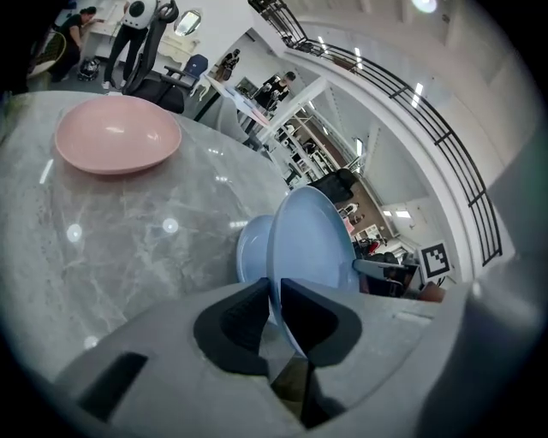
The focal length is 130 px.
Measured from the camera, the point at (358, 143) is 3.436 m away.
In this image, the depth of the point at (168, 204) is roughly 0.178 m.
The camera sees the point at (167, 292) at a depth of 0.122 m.
